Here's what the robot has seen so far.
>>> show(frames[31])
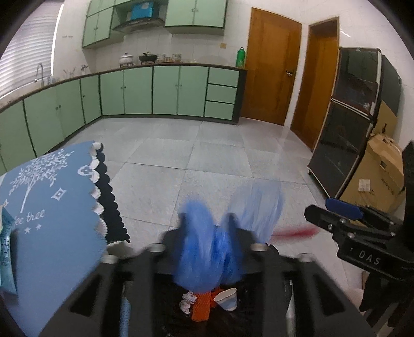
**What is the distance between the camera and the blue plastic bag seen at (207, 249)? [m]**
Its depth is about 0.09m.

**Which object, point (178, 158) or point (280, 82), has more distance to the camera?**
That would be point (280, 82).

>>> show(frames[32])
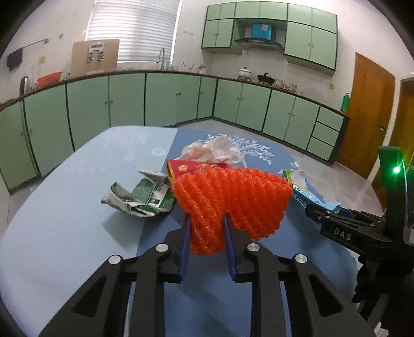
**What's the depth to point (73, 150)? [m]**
About 1.08m from the camera.

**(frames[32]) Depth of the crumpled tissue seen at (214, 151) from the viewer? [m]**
It's 0.22m away.

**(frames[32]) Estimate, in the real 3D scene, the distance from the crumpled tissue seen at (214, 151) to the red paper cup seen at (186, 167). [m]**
It comes to 0.05m.

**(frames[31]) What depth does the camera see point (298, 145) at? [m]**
I'd estimate 1.75m.

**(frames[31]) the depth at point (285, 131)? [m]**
2.16m from the camera.

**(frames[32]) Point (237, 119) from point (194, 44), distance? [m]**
I get 1.63m.

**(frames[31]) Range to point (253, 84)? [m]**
I'd say 2.08m.

